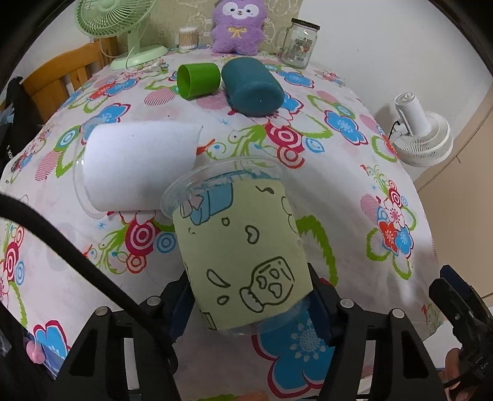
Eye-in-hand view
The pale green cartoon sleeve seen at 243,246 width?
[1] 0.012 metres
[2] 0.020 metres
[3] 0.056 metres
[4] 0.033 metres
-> [3]
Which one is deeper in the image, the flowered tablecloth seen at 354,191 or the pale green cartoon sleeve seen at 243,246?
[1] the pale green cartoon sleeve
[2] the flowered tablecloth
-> [2]
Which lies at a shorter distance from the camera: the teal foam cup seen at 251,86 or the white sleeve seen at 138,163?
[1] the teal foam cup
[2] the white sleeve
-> [2]
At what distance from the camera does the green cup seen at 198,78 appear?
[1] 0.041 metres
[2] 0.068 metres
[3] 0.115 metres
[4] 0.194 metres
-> [4]
